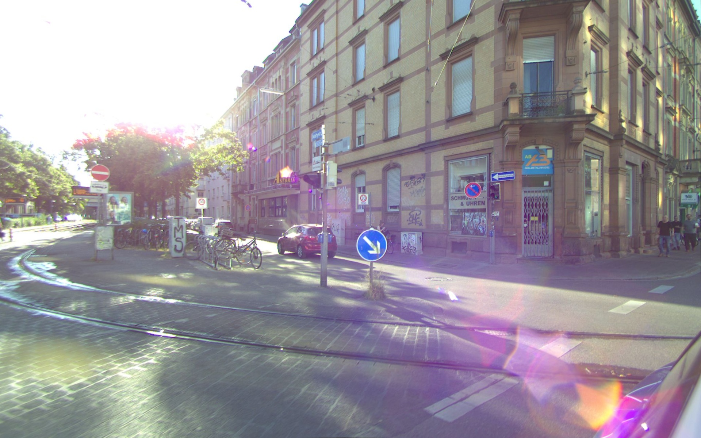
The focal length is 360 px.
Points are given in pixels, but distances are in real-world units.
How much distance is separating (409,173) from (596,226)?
26.0 feet

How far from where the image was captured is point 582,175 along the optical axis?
41.5 ft

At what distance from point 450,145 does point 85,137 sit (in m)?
33.2

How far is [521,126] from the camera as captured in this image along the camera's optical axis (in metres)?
13.0

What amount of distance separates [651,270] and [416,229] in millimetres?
8601

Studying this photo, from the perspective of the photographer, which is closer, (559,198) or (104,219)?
(559,198)

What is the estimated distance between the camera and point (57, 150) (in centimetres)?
3290

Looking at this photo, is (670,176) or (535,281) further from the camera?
(670,176)

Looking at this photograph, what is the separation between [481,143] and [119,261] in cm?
1412

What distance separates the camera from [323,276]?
402 inches

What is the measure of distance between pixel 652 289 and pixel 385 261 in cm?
864

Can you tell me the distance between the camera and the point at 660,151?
17909 millimetres

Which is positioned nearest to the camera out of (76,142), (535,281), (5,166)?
(535,281)

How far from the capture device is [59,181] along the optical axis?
78.3 metres

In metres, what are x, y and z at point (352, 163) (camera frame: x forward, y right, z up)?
(21.80, 0.38, 2.98)

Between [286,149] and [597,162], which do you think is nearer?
[597,162]

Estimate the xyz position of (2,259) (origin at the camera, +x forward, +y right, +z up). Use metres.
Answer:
(13.40, -12.69, -1.59)

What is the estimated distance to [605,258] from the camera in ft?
43.5

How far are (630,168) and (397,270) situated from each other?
12.3 meters

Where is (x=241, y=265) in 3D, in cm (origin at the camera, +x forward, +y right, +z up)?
(1270, -364, -172)

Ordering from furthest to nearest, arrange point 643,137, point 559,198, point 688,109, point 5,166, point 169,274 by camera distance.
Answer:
1. point 5,166
2. point 688,109
3. point 643,137
4. point 559,198
5. point 169,274

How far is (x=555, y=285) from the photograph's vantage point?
8710 mm

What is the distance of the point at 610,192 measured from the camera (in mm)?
14566
